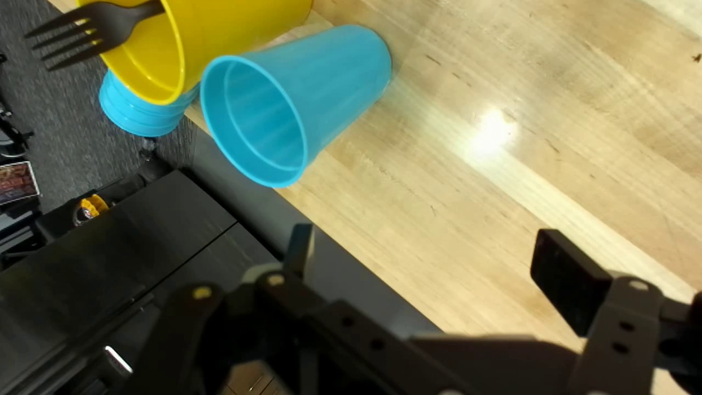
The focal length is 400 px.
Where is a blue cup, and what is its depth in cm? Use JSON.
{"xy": [286, 94], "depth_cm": 18.8}
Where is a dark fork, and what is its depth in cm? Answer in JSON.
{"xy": [111, 20], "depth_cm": 23.5}
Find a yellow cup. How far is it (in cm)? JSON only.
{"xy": [205, 29], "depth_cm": 21.3}
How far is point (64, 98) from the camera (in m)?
2.90
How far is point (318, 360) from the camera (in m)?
0.09
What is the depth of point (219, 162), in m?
2.33
